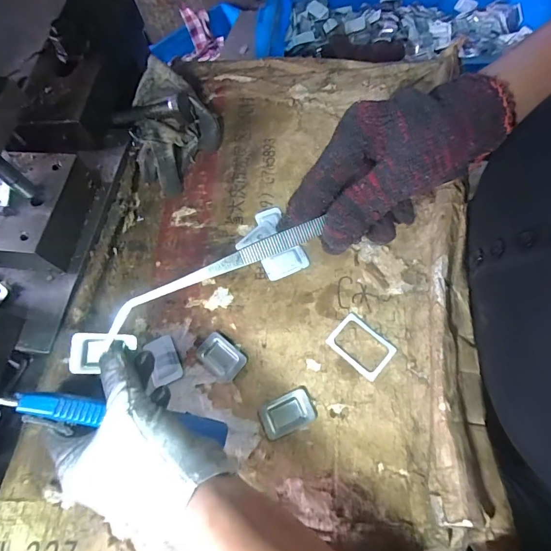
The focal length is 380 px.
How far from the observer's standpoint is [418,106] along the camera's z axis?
0.795 feet

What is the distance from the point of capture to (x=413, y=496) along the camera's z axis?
27.2 cm

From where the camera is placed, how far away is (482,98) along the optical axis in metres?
0.252

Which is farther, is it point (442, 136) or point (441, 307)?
point (441, 307)

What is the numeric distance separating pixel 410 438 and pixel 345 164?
0.204 metres

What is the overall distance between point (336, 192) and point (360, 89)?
21.9cm

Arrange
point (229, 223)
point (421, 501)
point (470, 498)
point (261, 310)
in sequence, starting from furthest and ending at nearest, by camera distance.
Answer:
point (229, 223) → point (261, 310) → point (421, 501) → point (470, 498)

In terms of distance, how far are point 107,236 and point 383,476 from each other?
0.311 meters

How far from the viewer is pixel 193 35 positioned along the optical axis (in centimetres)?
141.6

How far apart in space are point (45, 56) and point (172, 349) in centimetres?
33.4

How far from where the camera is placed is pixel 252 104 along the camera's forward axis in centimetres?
43.1

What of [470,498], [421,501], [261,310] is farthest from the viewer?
[261,310]

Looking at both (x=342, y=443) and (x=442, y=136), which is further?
(x=342, y=443)

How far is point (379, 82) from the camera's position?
407 millimetres

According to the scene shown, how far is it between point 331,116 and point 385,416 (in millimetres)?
311

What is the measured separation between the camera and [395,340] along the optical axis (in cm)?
32.3

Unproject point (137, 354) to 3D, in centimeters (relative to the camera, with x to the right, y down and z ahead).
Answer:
(-9.6, 5.4, 26.8)

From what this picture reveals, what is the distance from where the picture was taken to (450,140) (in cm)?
24.2

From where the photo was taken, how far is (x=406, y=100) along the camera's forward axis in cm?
24.5

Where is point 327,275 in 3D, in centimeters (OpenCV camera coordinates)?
(4.7, 0.0, 35.3)

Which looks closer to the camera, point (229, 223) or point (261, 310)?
point (261, 310)

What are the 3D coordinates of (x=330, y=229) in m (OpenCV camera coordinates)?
(0.038, -0.032, 0.262)

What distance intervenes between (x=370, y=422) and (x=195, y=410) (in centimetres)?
13.8
